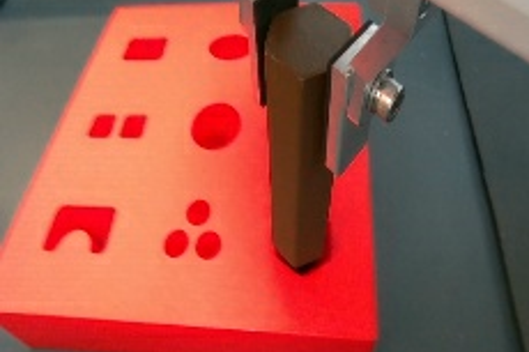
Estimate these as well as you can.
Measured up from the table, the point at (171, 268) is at 4.9 centimeters.
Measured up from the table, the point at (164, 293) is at 4.9 centimeters.
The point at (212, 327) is 4.9 centimeters above the table.
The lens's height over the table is 23.4 centimeters.
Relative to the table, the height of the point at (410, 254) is 0.0 centimeters.
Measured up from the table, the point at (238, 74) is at 5.0 centimeters.
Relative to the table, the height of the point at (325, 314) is 4.9 centimeters.
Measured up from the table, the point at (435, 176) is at 0.0 centimeters.
